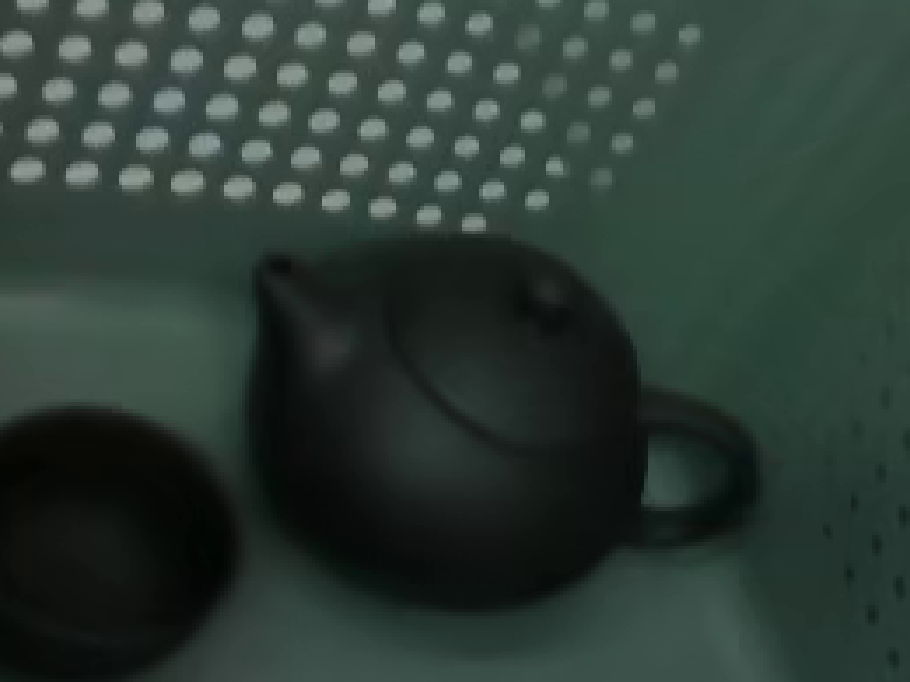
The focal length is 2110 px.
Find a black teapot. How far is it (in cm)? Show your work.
Pixel: (453, 414)
Opposite edges: (257, 453), (648, 390)
Size in pixels = √((648 − 257)² + (453 − 390)²) = 396 px
Actual size ≈ 7.8 cm
Distance = focal length × actual size ÷ size in pixels = 2110 × 7.8 ÷ 396 = 41.6 cm
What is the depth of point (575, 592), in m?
0.437
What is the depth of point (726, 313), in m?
0.469
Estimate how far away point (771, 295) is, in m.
0.459
